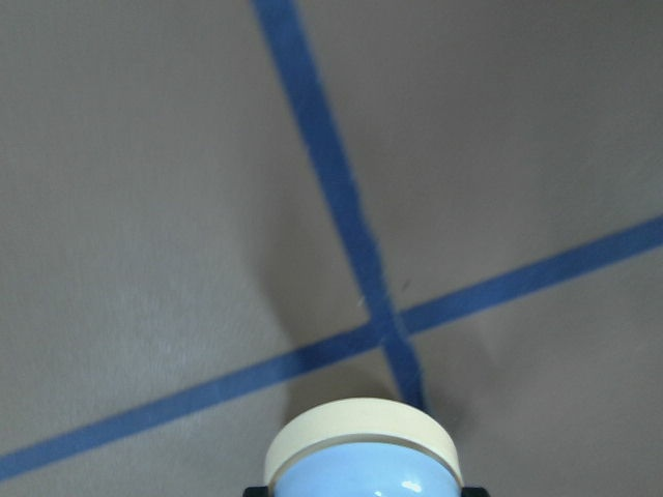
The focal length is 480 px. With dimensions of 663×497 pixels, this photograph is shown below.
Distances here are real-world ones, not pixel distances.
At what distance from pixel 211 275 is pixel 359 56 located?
9.0cm

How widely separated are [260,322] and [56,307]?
0.07 metres

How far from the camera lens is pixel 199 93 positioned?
15.4 cm

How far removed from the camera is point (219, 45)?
15.1cm

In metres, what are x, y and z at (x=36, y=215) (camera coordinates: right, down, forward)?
(-0.102, -0.012, 0.166)

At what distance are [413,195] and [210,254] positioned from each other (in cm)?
7.4

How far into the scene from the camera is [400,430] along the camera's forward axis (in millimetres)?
150

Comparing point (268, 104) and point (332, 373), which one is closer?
point (268, 104)

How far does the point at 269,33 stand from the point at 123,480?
182 mm

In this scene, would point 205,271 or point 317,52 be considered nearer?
point 317,52

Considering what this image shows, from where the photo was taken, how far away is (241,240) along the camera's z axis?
168 mm

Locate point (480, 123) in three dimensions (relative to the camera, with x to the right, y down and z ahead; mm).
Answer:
(48, -42, 158)

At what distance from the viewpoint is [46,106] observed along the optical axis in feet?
0.51

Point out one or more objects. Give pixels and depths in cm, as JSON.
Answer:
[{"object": "bell", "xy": [363, 464], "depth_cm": 14.1}]

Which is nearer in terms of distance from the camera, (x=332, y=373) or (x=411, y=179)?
(x=411, y=179)

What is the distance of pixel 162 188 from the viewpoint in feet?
0.54

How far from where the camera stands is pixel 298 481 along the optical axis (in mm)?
143

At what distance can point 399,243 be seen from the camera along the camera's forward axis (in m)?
0.17
